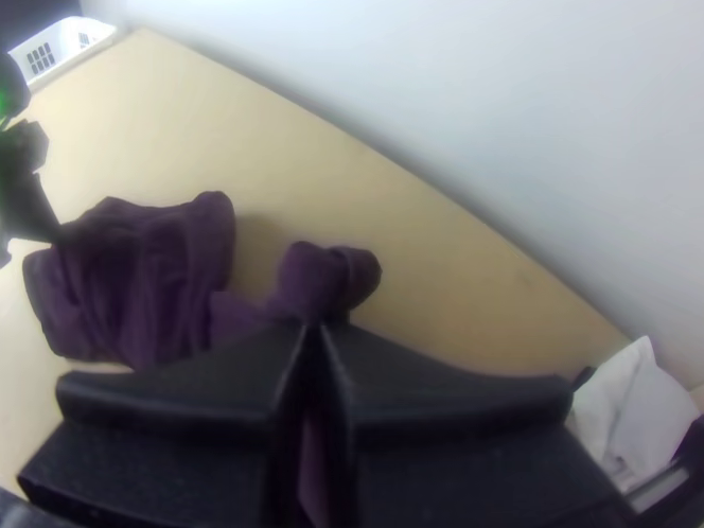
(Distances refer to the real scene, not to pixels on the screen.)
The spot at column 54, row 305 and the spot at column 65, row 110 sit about 40cm from each other.
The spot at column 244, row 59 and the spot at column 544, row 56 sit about 60cm from each other.
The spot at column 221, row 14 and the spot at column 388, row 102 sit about 43cm from each other.
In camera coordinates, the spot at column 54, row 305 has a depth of 27cm.
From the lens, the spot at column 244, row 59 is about 67cm away.
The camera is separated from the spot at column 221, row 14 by 60cm.
